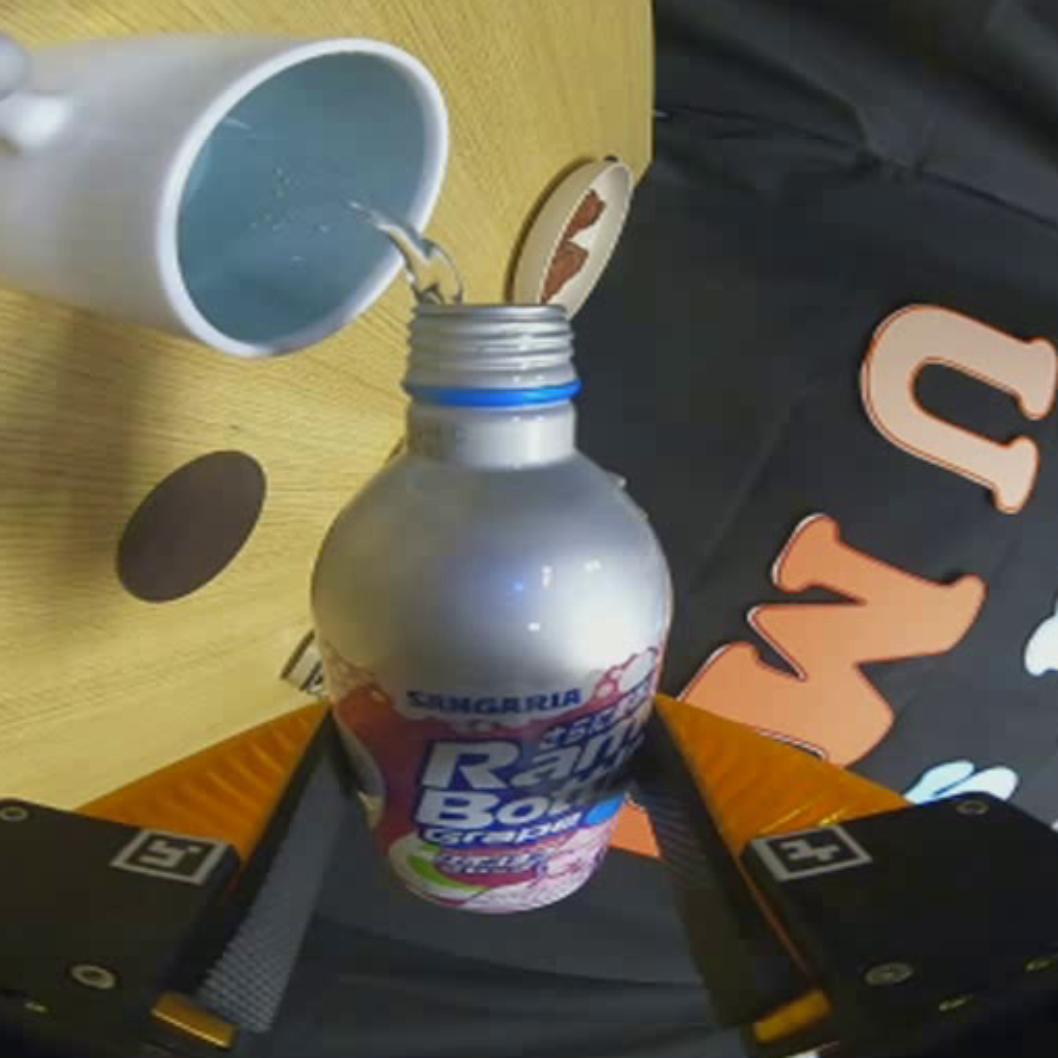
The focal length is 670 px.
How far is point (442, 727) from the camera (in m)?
0.10
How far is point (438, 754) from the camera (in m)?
0.10
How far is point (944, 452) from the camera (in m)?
0.70
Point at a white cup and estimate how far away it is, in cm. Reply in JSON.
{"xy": [146, 171], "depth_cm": 9.3}
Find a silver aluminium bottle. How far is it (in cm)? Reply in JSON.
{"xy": [488, 592], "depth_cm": 9.5}
